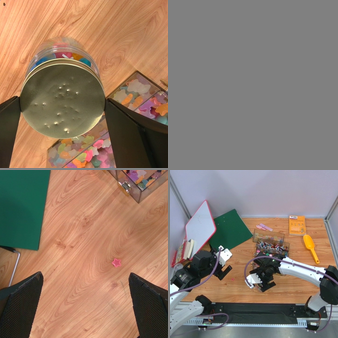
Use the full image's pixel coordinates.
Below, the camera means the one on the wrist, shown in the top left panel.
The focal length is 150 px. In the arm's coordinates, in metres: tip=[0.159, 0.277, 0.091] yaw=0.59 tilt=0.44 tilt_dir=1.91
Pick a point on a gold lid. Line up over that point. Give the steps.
Gold lid: at (63, 84)
Where the gripper would land: (63, 100)
Gap right in the picture ≈ -0.001 m
Gap up in the picture ≈ 0.022 m
Picture right, in the arm's axes = (cos(yaw), sin(yaw)) = (cos(0.59), sin(0.59)) = (0.831, 0.556)
Picture up, in the arm's axes = (-sin(yaw), cos(yaw)) = (-0.556, 0.831)
Move = gap right * picture right + gap up * picture up = -0.001 * (0.831, 0.556) + 0.022 * (-0.556, 0.831) = (-0.013, 0.018) m
Goal = tip + move = (0.159, 0.277) + (-0.013, 0.018) = (0.146, 0.295) m
Length of the move = sqrt((-0.013)^2 + 0.018^2) = 0.022 m
Lined up before the move (within 0.02 m)? 0.022 >= 0.02, so no
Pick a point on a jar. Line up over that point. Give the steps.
Jar: at (51, 45)
Where the gripper would land: (63, 100)
Gap right in the picture ≈ -0.008 m
Gap up in the picture ≈ 0.045 m
Picture right, in the arm's axes = (cos(yaw), sin(yaw)) = (cos(0.59), sin(0.59)) = (0.831, 0.556)
Picture up, in the arm's axes = (-sin(yaw), cos(yaw)) = (-0.556, 0.831)
Move = gap right * picture right + gap up * picture up = -0.008 * (0.831, 0.556) + 0.045 * (-0.556, 0.831) = (-0.032, 0.033) m
Goal = tip + move = (0.159, 0.277) + (-0.032, 0.033) = (0.127, 0.310) m
Length of the move = sqrt((-0.032)^2 + 0.033^2) = 0.046 m
Lined up before the move (within 0.02 m)? 0.046 >= 0.02, so no
